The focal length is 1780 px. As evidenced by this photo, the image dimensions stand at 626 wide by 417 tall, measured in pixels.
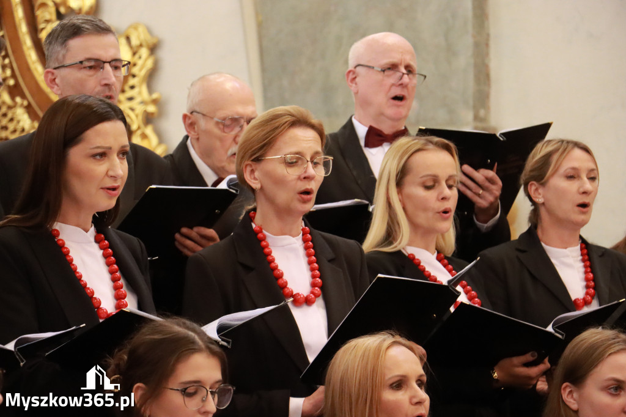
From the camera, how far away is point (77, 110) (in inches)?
199

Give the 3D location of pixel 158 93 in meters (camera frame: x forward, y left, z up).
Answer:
(10.73, 0.93, 0.69)

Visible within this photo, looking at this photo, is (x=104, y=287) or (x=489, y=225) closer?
(x=104, y=287)

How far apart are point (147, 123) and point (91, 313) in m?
6.15

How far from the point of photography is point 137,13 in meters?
10.8

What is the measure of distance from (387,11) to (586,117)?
1.24 m

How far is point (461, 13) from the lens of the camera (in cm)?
943

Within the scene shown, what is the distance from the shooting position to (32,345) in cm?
404

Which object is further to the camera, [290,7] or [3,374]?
[290,7]

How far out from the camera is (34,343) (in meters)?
4.04

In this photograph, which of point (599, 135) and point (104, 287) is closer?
point (104, 287)

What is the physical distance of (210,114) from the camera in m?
8.04

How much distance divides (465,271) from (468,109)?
4283 mm

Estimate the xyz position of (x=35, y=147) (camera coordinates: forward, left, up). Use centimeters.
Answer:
(498, 78, 17)

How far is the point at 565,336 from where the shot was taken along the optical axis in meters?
5.71

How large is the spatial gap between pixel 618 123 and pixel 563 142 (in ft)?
9.28

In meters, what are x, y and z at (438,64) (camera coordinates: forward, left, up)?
(9.45, -0.67, 0.76)

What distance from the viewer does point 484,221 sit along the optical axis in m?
7.60

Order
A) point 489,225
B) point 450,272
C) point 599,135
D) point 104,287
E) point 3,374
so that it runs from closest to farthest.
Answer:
point 3,374 < point 104,287 < point 450,272 < point 489,225 < point 599,135

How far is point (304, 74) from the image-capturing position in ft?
33.1

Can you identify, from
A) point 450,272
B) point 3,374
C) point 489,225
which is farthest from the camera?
point 489,225

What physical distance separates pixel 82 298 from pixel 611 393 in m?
1.64

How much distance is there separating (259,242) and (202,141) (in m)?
2.45
